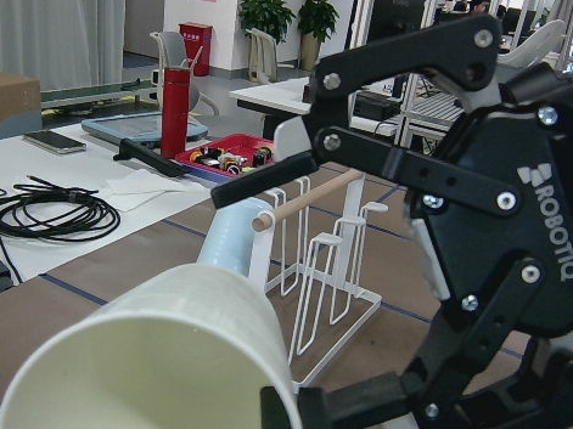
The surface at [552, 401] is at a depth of 0.186 m.
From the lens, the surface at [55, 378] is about 0.164 m away.
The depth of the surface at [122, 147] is 1.357 m.
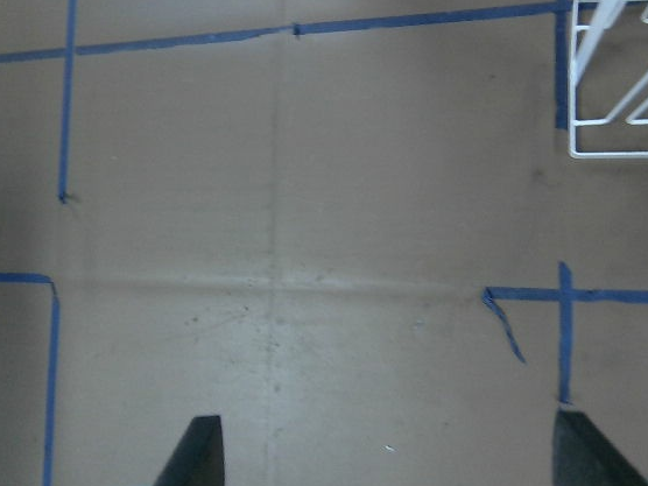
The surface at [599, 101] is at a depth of 0.426 m.
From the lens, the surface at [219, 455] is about 0.146 m away.
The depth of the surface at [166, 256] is 0.533 m.
